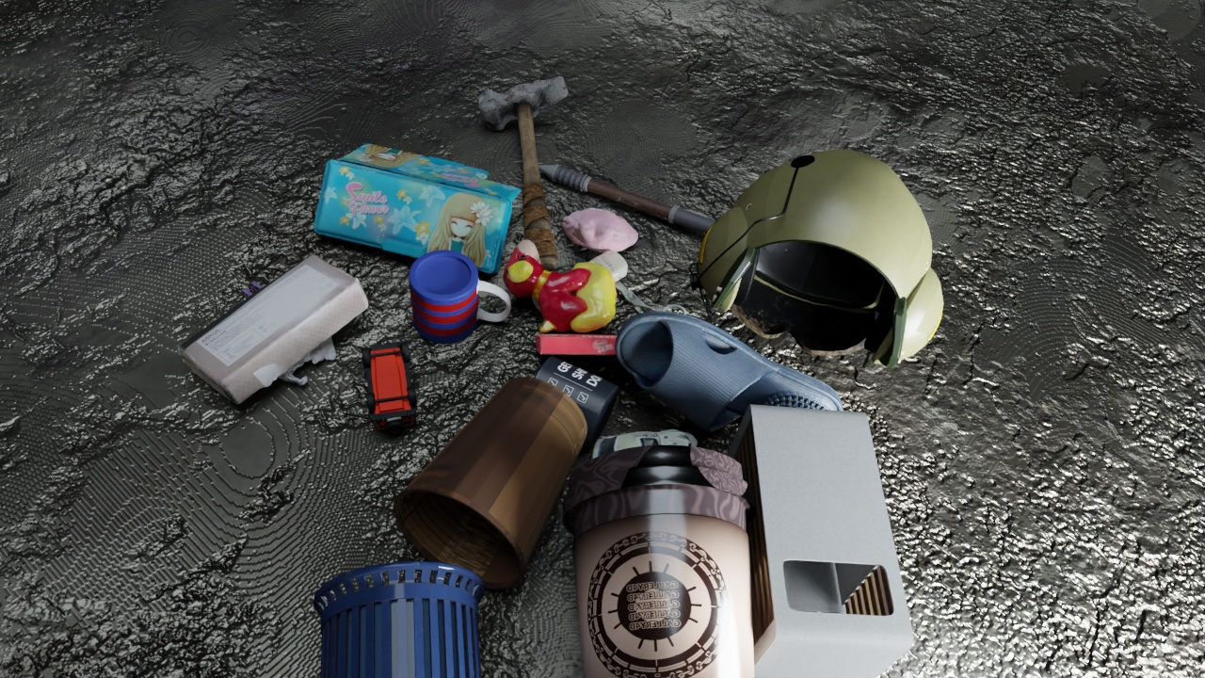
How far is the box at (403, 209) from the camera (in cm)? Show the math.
Edges: (321, 185), (508, 225)
Actual size: about 23.5 cm
Size in the image = sqrt((508 - 321)^2 + (225 - 185)^2) = 191 px
Focal length: about 860 px
Distance from the camera = focal length * actual size / size in the image = 860 * 23.5 / 191 = 105.8 cm
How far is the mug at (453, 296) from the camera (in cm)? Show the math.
Edges: (411, 301), (511, 301)
Actual size: about 11.3 cm
Size in the image = 511 - 411 = 100 px
Distance from the camera = focal length * actual size / size in the image = 860 * 11.3 / 100 = 97.2 cm
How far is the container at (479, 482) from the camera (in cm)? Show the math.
Edges: (538, 379), (447, 563)
Actual size: about 19.6 cm
Size in the image = sqrt((538 - 447)^2 + (563 - 379)^2) = 205 px
Distance from the camera = focal length * actual size / size in the image = 860 * 19.6 / 205 = 82.2 cm
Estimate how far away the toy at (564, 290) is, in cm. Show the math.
Edges: (503, 274), (625, 273)
Actual size: about 14.0 cm
Size in the image = sqrt((625 - 503)^2 + (274 - 273)^2) = 122 px
Distance from the camera = focal length * actual size / size in the image = 860 * 14.0 / 122 = 98.7 cm
